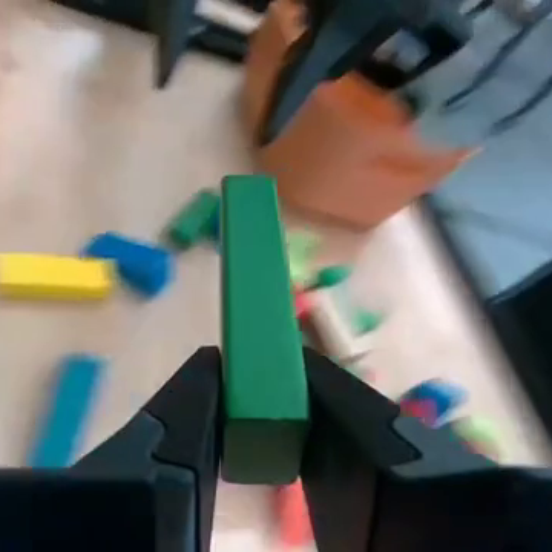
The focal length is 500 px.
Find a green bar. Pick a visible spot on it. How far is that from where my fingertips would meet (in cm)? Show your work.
Where the fingertips would meet: pixel (255, 363), depth ≈ 10.9 cm
Green bar: pixel (267, 400), depth ≈ 8.4 cm
Forward = object depth − fingertip depth = 8.4 − 10.9 = -2.5 cm
Right of the fingertips ≈ 0.0 cm
Down from the fingertips ≈ 0.2 cm
Straight-line distance = √(forward² + right² + down²) = √((-2.5)² + 0.0² + 0.2²) = 2.5 cm
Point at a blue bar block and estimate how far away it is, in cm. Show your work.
Position in the image: (72, 396)
Opposite edges: (48, 406), (85, 419)
Span in the image = √((85 − 48)² + (419 − 406)²) = 39 px
True span ≈ 2.1 cm
Depth = focal length × true span ÷ span in the image = 500 × 2.1 ÷ 39 = 26.9 cm
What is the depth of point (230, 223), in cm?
12.1
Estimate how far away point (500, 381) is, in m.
0.48
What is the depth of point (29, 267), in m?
0.32
